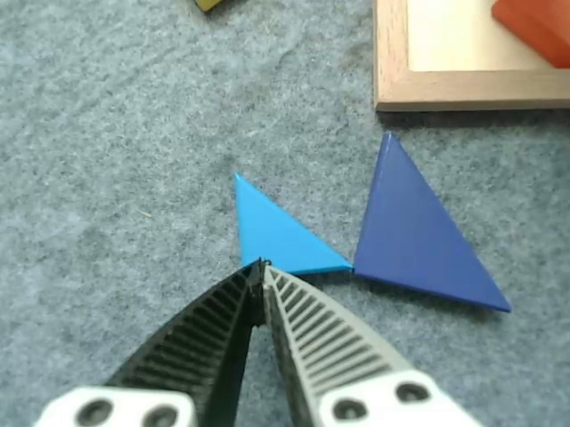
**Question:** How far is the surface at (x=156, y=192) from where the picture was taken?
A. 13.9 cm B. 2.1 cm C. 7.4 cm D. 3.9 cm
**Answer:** A

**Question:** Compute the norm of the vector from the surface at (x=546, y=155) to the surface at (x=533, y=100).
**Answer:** 1.9 cm.

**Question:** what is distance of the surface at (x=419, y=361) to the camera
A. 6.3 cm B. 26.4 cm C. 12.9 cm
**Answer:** C

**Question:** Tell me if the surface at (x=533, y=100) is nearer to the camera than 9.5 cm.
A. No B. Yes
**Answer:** A

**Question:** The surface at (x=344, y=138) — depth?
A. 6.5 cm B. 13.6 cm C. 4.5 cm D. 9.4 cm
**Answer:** B

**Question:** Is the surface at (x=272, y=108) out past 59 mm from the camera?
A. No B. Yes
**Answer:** B

